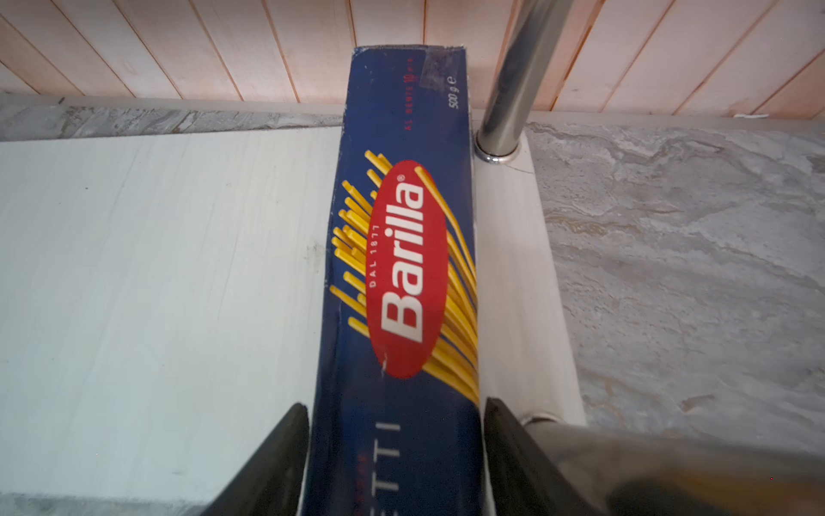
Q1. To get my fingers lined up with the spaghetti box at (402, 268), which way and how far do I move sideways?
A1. 0.5 cm right

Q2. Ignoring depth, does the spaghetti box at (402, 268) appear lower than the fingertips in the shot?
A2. no

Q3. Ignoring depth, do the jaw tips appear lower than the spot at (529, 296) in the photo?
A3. yes

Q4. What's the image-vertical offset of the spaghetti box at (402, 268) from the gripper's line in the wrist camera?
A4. 3.2 cm up

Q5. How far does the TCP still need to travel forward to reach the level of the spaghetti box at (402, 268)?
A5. about 3.6 cm

